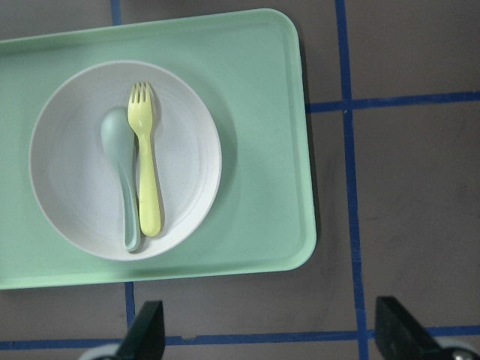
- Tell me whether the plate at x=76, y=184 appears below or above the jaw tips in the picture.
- Above.
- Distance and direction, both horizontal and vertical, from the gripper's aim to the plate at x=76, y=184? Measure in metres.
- Left by 0.191 m, then up by 0.032 m.
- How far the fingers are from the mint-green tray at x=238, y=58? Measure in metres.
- Approximately 0.277 m.
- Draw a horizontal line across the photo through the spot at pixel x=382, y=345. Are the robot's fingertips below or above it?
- Above.
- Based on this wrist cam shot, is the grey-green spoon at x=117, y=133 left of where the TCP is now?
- Yes.
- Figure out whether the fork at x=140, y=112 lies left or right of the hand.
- Left.
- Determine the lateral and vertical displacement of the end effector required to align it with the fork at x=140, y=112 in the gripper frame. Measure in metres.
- Left by 0.115 m, then up by 0.106 m.
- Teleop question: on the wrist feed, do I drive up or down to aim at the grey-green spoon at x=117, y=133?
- Up.
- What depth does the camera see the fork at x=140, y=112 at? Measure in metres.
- Approximately 0.351 m.
